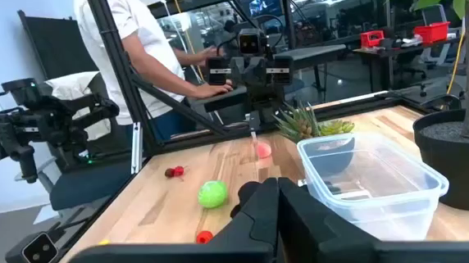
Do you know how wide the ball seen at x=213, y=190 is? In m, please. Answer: around 0.048 meters
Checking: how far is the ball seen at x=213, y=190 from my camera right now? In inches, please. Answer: around 17.5 inches
